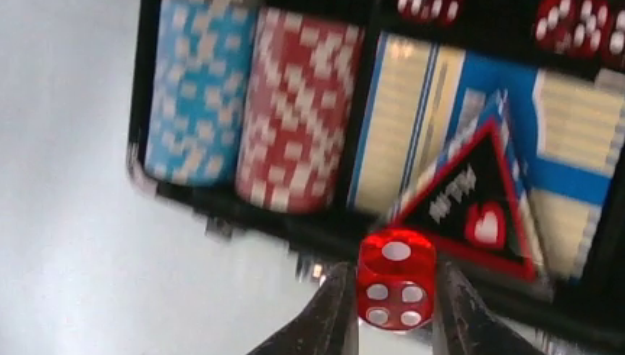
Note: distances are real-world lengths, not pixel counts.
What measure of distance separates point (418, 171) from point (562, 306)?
69mm

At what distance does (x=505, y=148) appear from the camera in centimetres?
20.0

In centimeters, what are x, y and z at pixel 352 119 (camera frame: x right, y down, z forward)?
(1.6, -2.2, 23.5)

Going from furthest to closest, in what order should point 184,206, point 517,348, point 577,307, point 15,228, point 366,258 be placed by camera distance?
point 15,228 → point 184,206 → point 577,307 → point 366,258 → point 517,348

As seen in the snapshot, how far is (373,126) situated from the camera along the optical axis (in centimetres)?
23.0

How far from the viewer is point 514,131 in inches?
8.04

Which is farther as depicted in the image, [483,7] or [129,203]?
[129,203]

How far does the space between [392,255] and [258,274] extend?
16.6cm

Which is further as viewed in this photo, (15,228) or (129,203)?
(15,228)

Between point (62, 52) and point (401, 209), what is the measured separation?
0.678ft

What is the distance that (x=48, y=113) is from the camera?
1.144 feet

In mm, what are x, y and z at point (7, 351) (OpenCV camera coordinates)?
(-181, 105, 397)

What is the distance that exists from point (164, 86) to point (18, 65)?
0.475 ft

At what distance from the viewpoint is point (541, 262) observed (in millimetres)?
201

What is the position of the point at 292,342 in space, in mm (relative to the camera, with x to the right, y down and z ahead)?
(-3, 25, 96)

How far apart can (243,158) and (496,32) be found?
103 mm

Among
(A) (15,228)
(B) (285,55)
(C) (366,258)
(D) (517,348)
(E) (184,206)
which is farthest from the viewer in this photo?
(A) (15,228)

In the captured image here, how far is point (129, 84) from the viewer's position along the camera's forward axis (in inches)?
12.59

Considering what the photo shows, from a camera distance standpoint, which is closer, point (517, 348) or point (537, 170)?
point (517, 348)

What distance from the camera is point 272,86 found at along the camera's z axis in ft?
0.738

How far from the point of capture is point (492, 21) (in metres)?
0.212

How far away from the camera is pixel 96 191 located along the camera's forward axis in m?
0.341
